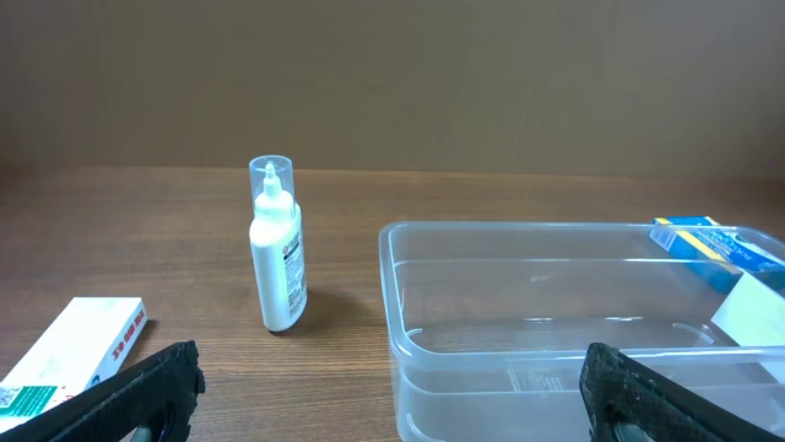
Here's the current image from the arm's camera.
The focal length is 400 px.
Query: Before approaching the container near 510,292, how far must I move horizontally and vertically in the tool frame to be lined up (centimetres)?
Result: right 9.9cm, then down 13.1cm
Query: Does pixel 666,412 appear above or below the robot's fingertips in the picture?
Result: below
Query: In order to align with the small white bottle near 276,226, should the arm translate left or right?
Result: left
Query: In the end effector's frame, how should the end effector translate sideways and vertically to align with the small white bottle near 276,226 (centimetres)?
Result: left 8.4cm, then down 5.7cm
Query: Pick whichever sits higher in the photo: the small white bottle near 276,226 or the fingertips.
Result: the small white bottle near 276,226
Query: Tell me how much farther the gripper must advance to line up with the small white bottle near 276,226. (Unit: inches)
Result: 7.2in
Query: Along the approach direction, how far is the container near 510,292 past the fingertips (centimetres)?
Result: 20.6cm
